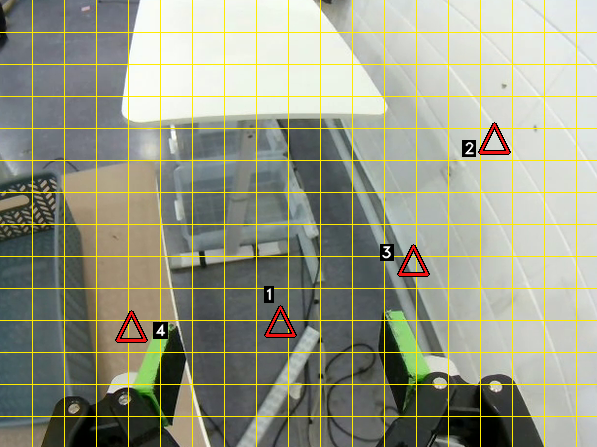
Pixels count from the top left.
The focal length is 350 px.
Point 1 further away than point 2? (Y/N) Y.
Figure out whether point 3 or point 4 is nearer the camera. Point 4.
